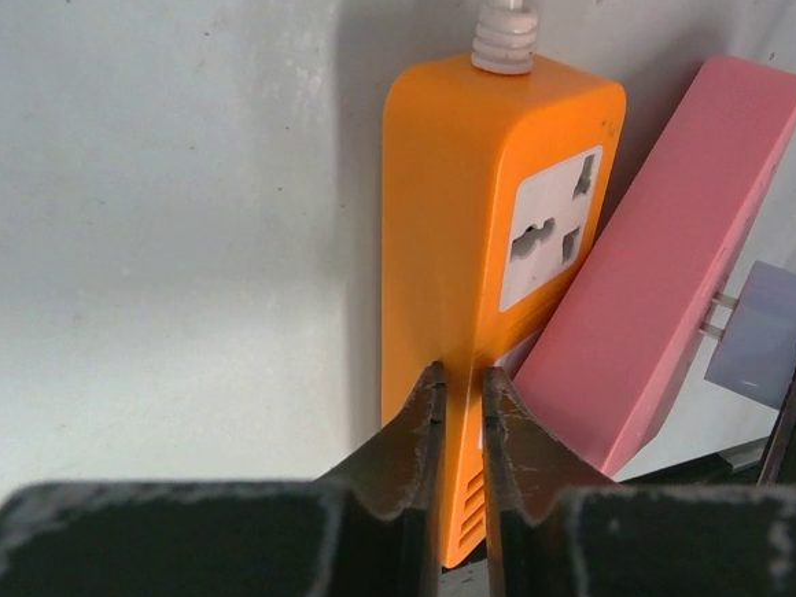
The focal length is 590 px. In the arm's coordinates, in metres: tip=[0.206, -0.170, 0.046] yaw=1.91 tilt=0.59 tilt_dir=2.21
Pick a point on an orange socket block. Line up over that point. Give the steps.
Orange socket block: pixel (497, 140)
Going straight down, the gripper lands at: (399, 300)
Gap right in the image ≈ 0.004 m
Gap up in the image ≈ 0.065 m
Image right, in the arm's axes = (cos(yaw), sin(yaw)) = (cos(1.91), sin(1.91)) = (-0.333, 0.943)
Image up, in the arm's axes = (-sin(yaw), cos(yaw)) = (-0.943, -0.333)
Move = gap right × image right + gap up × image up = 0.004 × (-0.333, 0.943) + 0.065 × (-0.943, -0.333) = (-0.063, -0.018) m
New position = tip + move = (0.206, -0.170) + (-0.063, -0.018) = (0.143, -0.188) m
Distance to move = √((-0.063)² + (-0.018)²) = 0.066 m
Lined up before the move (within 0.02 m)? 0.066 ≥ 0.02, so no
